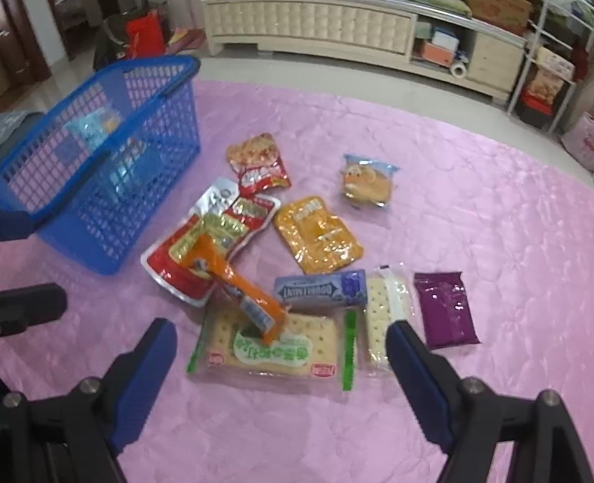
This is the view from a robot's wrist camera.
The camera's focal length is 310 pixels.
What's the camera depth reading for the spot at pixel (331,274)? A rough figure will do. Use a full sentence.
The spot at pixel (331,274) is at a depth of 10 in.
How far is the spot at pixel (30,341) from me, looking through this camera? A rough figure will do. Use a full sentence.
The scene depth at the spot at pixel (30,341) is 9 in.
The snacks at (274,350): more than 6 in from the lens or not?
yes
